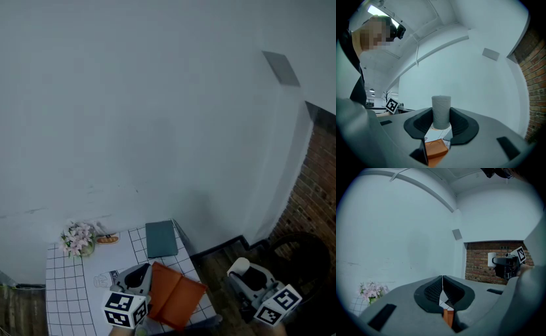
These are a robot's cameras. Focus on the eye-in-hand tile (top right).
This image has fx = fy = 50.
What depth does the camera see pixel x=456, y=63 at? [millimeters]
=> approx. 685 millimeters
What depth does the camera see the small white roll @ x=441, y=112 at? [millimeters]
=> approx. 94 millimeters
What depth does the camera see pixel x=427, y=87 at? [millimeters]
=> approx. 816 millimeters
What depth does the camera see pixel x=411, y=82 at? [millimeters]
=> approx. 1044 millimeters
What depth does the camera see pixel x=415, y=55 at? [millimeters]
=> approx. 1164 millimeters
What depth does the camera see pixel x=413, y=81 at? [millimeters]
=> approx. 1001 millimeters
